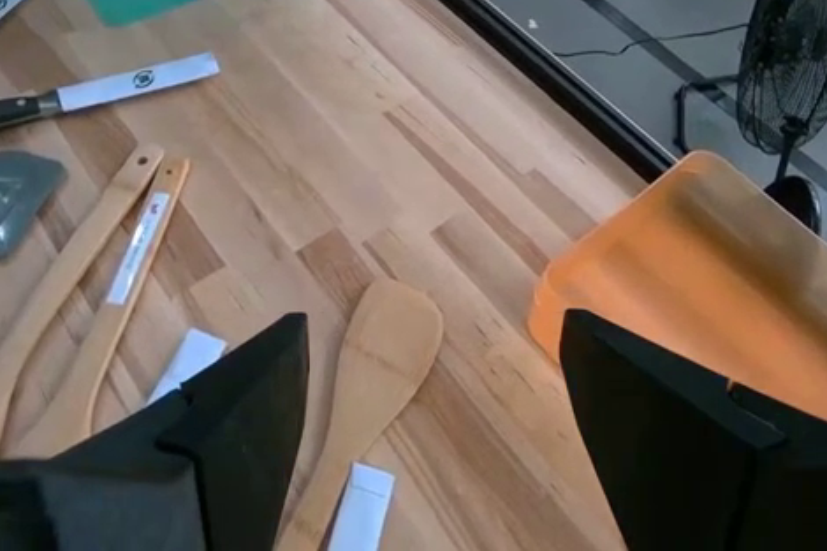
Prompt: What's the planar correction from the current tool axis to the wooden spoon at (384, 356) (centimeters)?
Response: left: 1.6 centimetres, then down: 15.5 centimetres

Prompt: Say the depth of the wooden spoon at (384, 356). Report lengths in centimeters.
Response: roughly 38.0 centimetres

